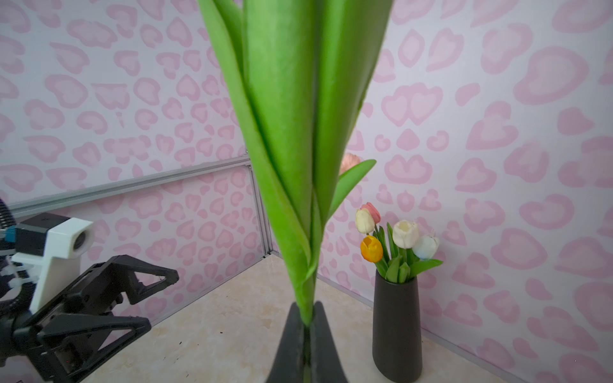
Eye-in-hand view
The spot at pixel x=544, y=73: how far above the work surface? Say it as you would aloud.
fifty-one centimetres
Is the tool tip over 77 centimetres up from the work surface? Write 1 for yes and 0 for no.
0
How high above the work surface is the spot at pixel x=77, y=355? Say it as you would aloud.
thirty centimetres
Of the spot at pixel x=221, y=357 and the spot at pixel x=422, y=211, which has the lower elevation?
the spot at pixel x=221, y=357
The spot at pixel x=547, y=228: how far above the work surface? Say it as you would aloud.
twenty-nine centimetres
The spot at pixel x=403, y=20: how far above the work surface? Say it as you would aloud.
sixty-four centimetres
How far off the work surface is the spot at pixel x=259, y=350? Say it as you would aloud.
zero centimetres
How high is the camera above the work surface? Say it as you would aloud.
forty-eight centimetres
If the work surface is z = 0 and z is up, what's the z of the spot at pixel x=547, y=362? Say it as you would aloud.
five centimetres
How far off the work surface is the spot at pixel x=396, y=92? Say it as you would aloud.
fifty-two centimetres
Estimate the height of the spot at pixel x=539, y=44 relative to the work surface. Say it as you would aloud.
fifty-five centimetres
